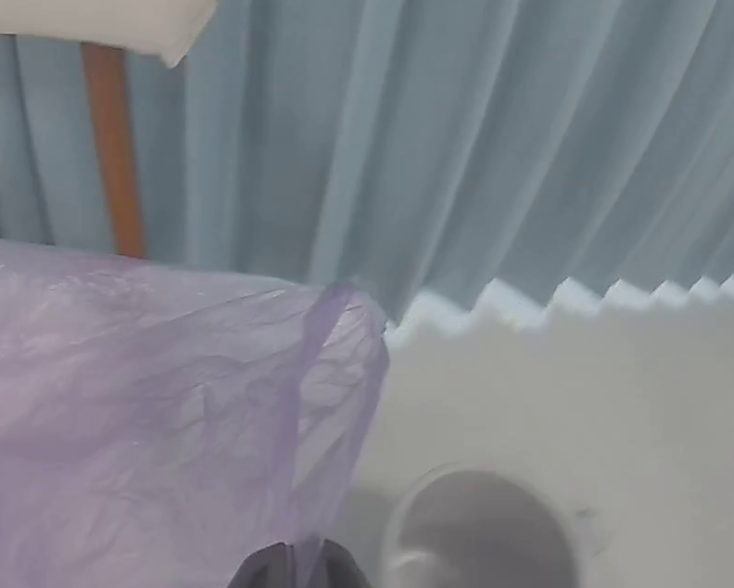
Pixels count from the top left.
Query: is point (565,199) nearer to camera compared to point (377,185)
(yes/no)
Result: No
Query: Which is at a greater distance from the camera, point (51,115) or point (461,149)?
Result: Point (461,149)
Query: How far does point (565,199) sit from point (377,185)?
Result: 41.0 centimeters
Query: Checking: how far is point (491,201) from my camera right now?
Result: 86.4 centimeters
